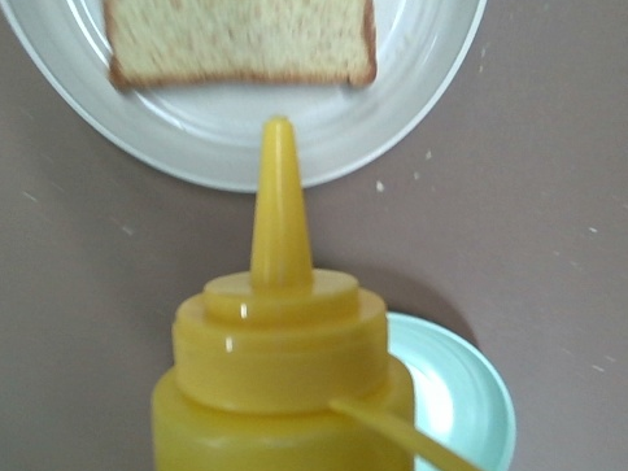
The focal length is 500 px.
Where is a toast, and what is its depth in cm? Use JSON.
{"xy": [240, 24], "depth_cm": 21.1}
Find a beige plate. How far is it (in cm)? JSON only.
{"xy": [401, 81], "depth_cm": 23.5}
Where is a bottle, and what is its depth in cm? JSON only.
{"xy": [277, 450], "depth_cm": 8.0}
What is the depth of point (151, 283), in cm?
27.9
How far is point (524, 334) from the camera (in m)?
0.314
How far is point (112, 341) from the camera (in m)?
0.292
